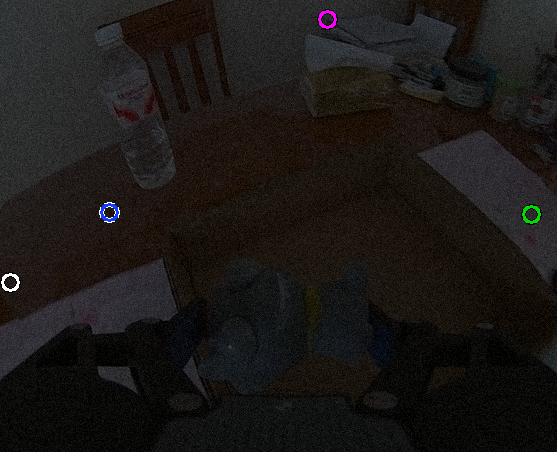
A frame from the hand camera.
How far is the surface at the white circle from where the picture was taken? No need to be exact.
13 in
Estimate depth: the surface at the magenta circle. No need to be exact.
46 in
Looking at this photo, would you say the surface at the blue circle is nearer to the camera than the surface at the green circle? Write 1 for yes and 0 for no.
0
